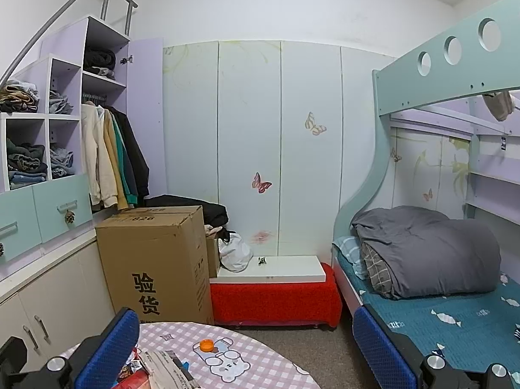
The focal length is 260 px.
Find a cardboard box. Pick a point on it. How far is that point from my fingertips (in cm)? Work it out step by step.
Where the fingertips would meet: pixel (248, 306), depth ~ 12.9 cm
Cardboard box: pixel (212, 242), depth ~ 148.3 cm
Forward = object depth - fingertip depth = 148.3 - 12.9 = 135.4 cm
Right of the fingertips ~ -19.3 cm
Down from the fingertips ~ 1.6 cm
Distance = sqrt(forward**2 + right**2 + down**2) = sqrt(135.4**2 + (-19.3)**2 + 1.6**2) = 136.8 cm
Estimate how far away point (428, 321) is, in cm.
90.7
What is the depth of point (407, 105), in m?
1.041
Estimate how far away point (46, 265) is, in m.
0.771
